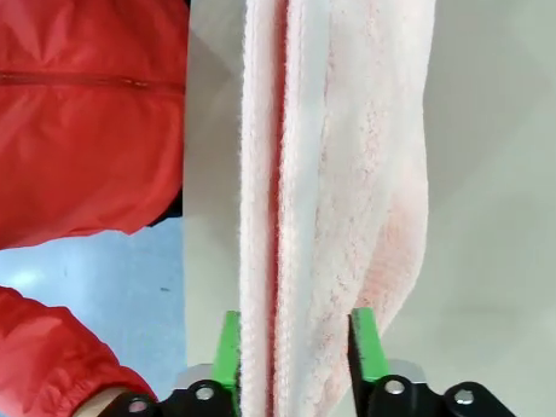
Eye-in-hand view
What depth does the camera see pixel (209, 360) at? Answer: 65.4 cm.
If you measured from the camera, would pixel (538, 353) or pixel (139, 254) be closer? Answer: Pixel (538, 353).
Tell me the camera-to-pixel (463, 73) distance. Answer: 46.1 cm.
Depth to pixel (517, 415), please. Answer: 48.4 cm.
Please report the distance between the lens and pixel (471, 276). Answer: 49.0 cm.
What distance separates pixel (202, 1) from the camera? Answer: 57.2 cm.
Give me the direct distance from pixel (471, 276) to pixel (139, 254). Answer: 156.2 cm.
